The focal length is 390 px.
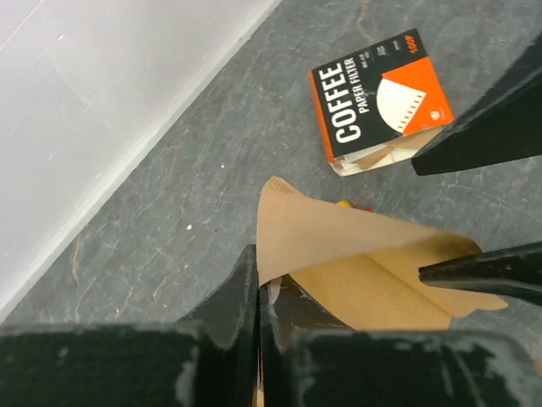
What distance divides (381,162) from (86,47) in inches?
15.42

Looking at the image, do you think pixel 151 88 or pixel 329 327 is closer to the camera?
pixel 329 327

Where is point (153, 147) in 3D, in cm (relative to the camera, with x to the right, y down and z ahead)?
(-18.5, -8.8, 60.8)

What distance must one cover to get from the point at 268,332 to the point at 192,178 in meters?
0.51

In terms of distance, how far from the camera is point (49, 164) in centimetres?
53.8

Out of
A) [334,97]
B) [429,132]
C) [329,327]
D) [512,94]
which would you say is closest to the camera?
[329,327]

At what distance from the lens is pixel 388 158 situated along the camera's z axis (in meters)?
0.47

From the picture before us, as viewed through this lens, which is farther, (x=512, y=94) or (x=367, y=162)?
(x=367, y=162)

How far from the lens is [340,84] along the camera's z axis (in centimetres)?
46.2

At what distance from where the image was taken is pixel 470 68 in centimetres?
47.3

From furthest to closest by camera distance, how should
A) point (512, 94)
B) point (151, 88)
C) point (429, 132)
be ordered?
point (151, 88), point (429, 132), point (512, 94)

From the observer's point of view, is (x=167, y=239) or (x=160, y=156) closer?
(x=167, y=239)

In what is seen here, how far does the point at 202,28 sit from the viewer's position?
22.49 inches

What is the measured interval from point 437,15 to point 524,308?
1.224ft

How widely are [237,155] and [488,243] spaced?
1.081ft

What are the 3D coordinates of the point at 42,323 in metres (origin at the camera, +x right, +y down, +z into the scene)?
(-0.351, 0.184, 0.585)

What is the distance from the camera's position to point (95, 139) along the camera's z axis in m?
0.56

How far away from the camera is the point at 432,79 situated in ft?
1.39

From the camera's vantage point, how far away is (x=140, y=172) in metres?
0.60

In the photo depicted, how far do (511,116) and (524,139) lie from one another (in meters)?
0.02

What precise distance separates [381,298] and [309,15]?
21.02 inches

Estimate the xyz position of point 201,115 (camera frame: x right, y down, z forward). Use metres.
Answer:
(-0.107, -0.135, 0.593)

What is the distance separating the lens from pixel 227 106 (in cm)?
58.2
